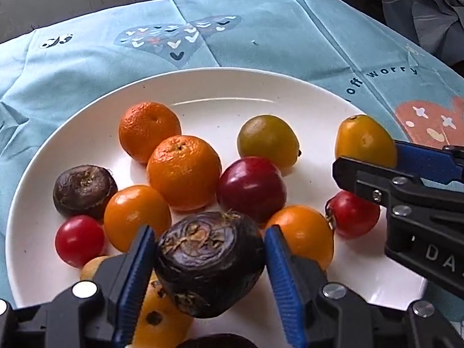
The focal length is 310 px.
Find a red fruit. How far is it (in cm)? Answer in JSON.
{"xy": [352, 215], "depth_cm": 15.8}
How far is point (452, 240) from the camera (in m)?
0.066
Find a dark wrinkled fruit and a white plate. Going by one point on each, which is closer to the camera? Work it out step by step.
Dark wrinkled fruit: pixel (209, 264), depth ≈ 10.7 cm
White plate: pixel (309, 95), depth ≈ 23.8 cm
Compare the depths: 10.7 < 23.8
Closer to the camera: dark wrinkled fruit
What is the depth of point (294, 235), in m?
0.142
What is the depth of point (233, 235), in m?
0.115
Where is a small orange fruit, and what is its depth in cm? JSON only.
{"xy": [158, 320], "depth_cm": 11.7}
